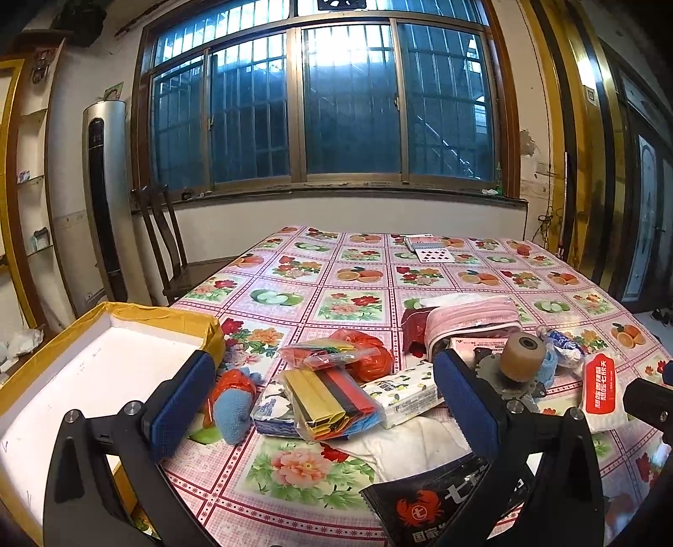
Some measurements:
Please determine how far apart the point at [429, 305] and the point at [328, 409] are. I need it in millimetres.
I get 233mm.
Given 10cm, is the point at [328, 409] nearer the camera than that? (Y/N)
N
